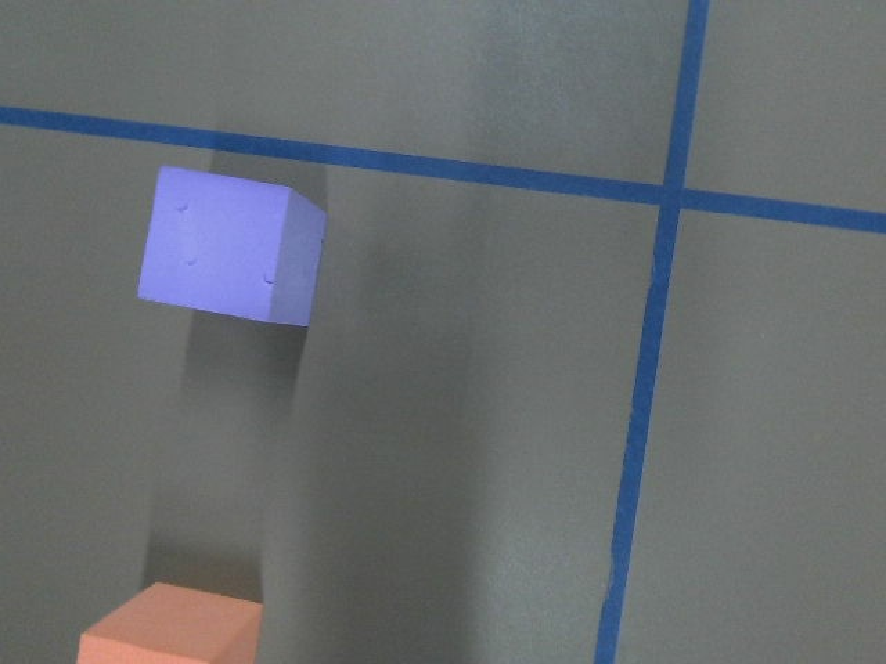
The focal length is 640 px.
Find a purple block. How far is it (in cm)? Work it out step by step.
Location: (236, 242)
Edge pixels: (148, 231), (318, 261)
Apparent span = √((318 - 148)² + (261 - 231)²) = 173 px
True span ≈ 8.3 cm
Distance from the camera = focal length · true span / apparent span = 640 · 8.3 / 173 = 30.7 cm
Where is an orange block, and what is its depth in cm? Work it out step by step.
Location: (170, 623)
Edge pixels: (97, 623), (259, 623)
Apparent span = 259 - 97 = 162 px
True span ≈ 7.6 cm
Distance from the camera = focal length · true span / apparent span = 640 · 7.6 / 162 = 30.0 cm
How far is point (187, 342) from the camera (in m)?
0.355
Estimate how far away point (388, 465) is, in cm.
34.1
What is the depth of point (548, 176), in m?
0.341
